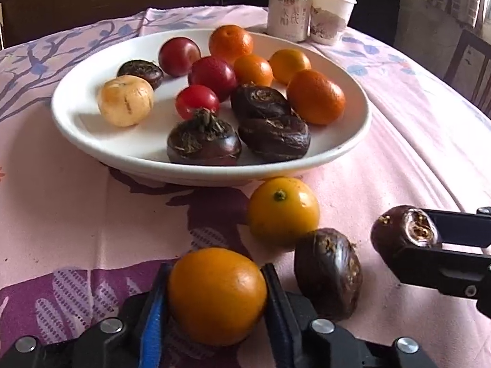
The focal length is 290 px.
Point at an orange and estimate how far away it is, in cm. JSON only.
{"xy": [215, 287], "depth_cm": 9.3}
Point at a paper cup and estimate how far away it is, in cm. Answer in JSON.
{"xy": [330, 8], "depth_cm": 33.1}
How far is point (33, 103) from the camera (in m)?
0.248
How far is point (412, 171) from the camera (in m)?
0.190
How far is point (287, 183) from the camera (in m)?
0.132
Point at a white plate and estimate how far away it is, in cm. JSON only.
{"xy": [72, 101], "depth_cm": 20.1}
